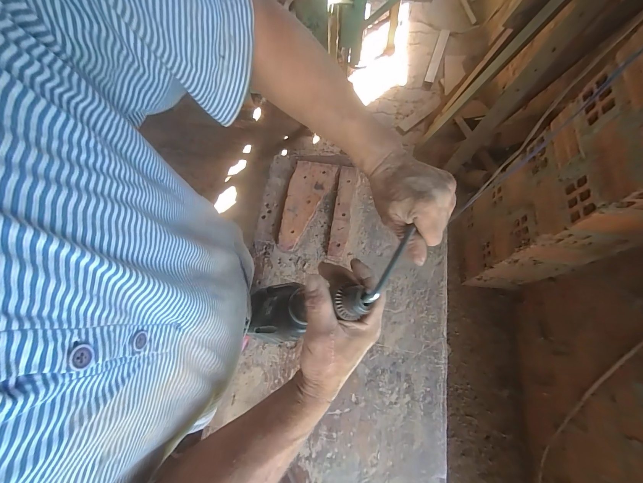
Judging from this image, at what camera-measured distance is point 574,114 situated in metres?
0.748

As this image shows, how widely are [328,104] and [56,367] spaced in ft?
1.015

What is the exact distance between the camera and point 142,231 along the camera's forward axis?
0.716ft

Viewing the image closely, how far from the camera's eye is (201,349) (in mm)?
301

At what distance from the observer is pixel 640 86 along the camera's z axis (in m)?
0.575

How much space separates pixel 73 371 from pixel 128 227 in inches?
3.80

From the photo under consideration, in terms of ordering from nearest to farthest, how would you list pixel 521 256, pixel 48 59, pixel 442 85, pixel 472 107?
pixel 48 59, pixel 521 256, pixel 472 107, pixel 442 85

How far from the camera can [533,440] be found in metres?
1.061

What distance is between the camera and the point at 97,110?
0.202 metres

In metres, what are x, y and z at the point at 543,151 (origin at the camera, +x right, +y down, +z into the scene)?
(0.681, -0.275, 0.856)

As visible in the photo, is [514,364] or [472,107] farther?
[472,107]

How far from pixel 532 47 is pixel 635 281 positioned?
1201 mm

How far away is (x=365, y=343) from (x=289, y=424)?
0.113 meters

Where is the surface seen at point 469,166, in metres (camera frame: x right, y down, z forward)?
(0.722, -0.369, 1.364)

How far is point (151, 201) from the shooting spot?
0.805 feet

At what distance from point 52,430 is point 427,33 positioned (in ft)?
8.135

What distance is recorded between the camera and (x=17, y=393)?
5.56 inches

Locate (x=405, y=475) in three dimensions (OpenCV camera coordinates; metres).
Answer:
(0.158, 0.441, 0.527)

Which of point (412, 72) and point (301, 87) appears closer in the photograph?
point (301, 87)

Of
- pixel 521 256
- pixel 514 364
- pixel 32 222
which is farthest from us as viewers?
pixel 514 364

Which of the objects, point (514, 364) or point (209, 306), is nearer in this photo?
point (209, 306)

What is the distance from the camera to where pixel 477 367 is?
1.190m

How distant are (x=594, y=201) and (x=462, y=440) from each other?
99.9cm
